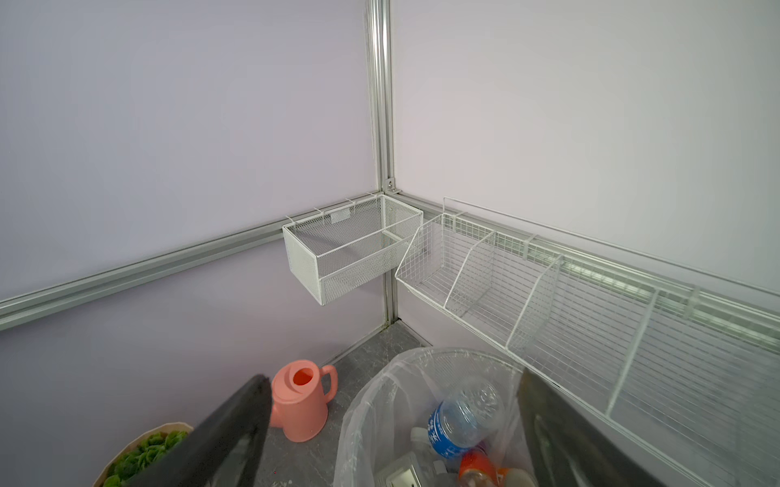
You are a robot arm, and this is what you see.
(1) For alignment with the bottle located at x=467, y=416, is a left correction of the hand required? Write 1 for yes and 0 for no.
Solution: 0
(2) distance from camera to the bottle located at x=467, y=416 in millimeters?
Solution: 399 millimeters.
